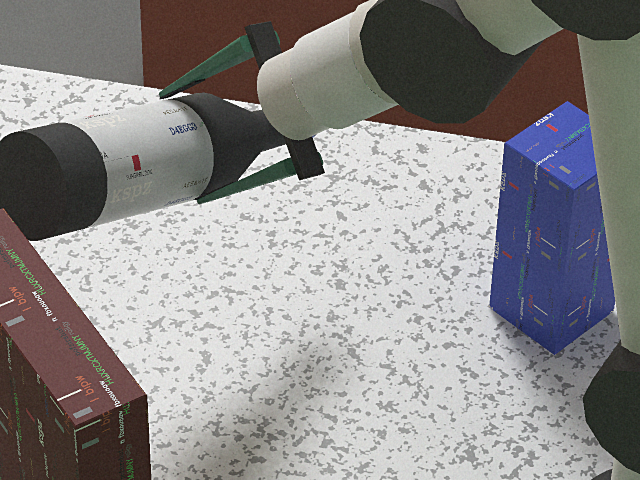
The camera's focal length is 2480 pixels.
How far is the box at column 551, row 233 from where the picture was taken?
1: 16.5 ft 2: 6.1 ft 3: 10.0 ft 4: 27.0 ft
2

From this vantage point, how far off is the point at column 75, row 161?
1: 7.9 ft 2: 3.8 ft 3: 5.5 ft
3

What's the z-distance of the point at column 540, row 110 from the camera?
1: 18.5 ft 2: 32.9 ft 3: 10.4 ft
3

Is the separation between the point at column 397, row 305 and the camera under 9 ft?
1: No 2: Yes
2

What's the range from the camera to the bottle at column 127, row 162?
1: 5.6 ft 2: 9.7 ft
1

